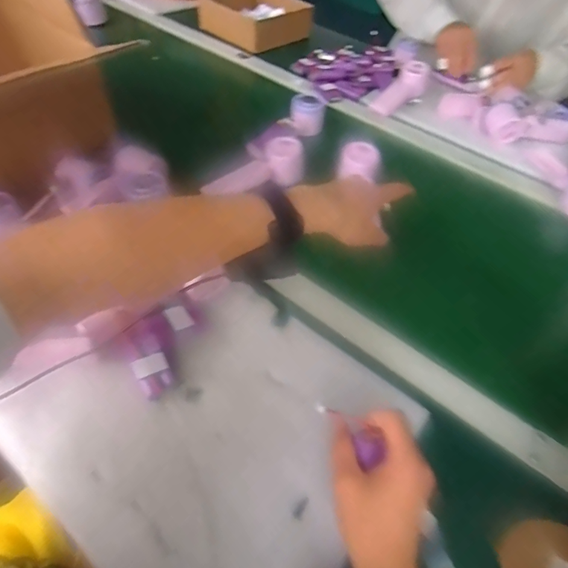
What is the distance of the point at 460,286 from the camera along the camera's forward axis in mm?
814

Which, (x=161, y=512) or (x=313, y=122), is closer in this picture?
(x=161, y=512)

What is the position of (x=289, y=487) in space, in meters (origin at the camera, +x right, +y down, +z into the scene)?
(0.004, 0.175, 0.346)

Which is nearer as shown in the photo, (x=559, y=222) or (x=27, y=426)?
(x=27, y=426)

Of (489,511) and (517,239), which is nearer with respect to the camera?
(489,511)

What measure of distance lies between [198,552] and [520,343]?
2.189 feet

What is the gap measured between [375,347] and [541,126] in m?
0.559

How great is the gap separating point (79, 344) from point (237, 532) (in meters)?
0.221

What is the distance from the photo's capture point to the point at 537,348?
2.365 feet

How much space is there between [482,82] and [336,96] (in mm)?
284

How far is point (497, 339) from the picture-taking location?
771mm

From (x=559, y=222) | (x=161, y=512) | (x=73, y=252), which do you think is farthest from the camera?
(x=559, y=222)

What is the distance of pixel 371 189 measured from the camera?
42.5 centimetres

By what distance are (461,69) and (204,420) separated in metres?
0.868

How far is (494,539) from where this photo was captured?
0.339m

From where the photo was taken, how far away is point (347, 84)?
0.835 metres

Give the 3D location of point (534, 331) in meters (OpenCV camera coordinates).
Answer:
(0.451, 0.086, 0.726)

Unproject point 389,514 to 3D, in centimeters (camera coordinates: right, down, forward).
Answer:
(7.6, 16.7, 29.3)

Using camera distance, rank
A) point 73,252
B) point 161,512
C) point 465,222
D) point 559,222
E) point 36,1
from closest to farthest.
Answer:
point 73,252, point 161,512, point 36,1, point 559,222, point 465,222

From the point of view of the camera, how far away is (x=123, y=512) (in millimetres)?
329

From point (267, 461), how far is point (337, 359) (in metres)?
0.131

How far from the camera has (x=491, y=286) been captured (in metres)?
0.776

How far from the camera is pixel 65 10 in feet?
2.077
